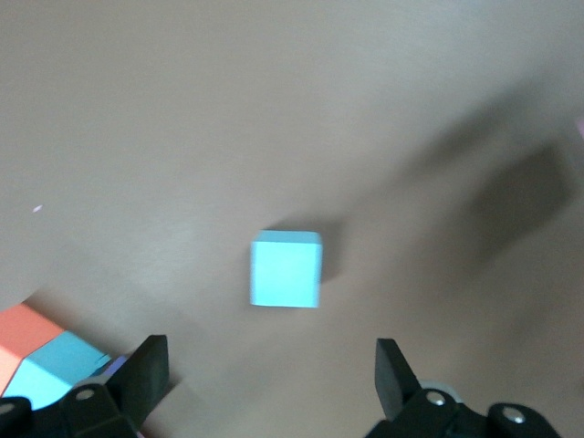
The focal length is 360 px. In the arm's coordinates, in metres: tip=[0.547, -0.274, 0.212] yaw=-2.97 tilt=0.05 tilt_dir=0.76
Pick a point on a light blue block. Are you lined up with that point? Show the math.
Light blue block: at (286, 257)
Where the gripper would land: (291, 270)
Gap right in the picture ≈ -0.004 m
Gap up in the picture ≈ 0.012 m
Picture right, in the arm's axes = (cos(yaw), sin(yaw)) = (cos(-2.97), sin(-2.97)) = (-0.985, -0.171)
Picture up, in the arm's axes = (-sin(yaw), cos(yaw)) = (0.171, -0.985)
Move = gap right · picture right + gap up · picture up = -0.004 · (-0.985, -0.171) + 0.012 · (0.171, -0.985) = (0.006, -0.011) m
New position = tip + move = (0.547, -0.274) + (0.006, -0.011) = (0.553, -0.285) m
Length of the move = √(0.006² + (-0.011)²) = 0.013 m
Lined up (within 0.02 m)? 0.013 < 0.02, so yes
